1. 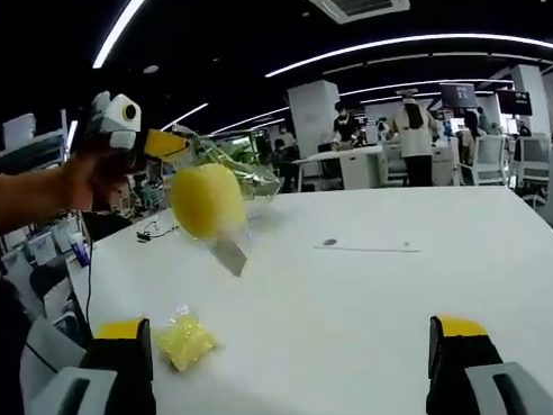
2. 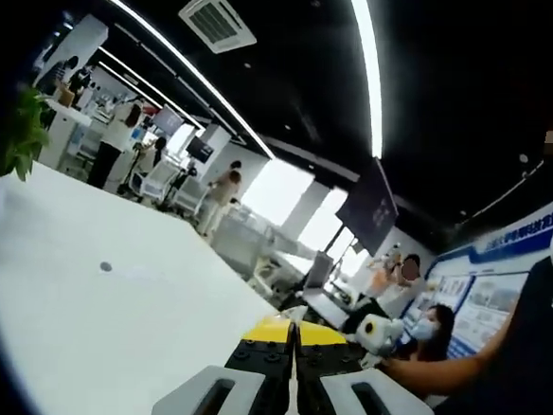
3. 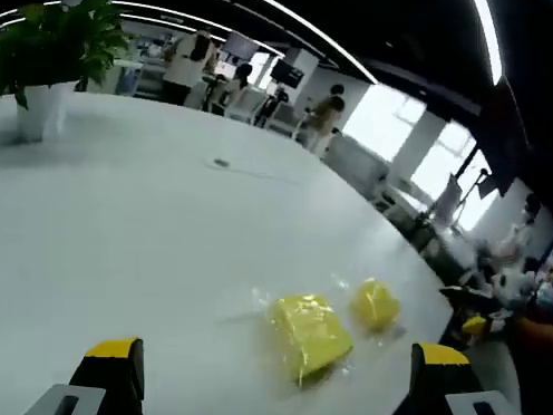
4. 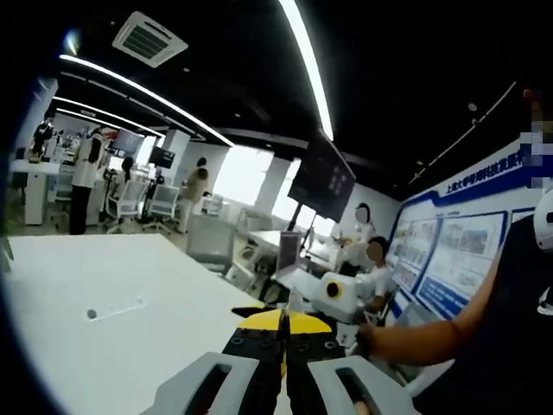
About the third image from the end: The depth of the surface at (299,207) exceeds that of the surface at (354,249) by 348.7 cm.
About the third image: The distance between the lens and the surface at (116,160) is 36.3 cm.
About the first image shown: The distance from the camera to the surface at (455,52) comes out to 300.7 cm.
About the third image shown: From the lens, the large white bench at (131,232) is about 25.4 cm away.
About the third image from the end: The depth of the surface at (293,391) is 36.1 cm.
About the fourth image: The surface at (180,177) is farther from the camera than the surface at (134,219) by 299.8 cm.
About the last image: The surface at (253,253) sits 234.4 cm from the camera.
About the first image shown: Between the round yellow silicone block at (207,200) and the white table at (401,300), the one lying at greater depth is the white table.
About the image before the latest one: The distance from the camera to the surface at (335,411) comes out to 17.2 cm.
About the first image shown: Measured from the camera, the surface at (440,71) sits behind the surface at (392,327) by 401.8 cm.
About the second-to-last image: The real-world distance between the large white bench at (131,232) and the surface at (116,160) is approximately 20.2 cm.
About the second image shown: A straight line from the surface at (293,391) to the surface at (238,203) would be 459.6 cm long.
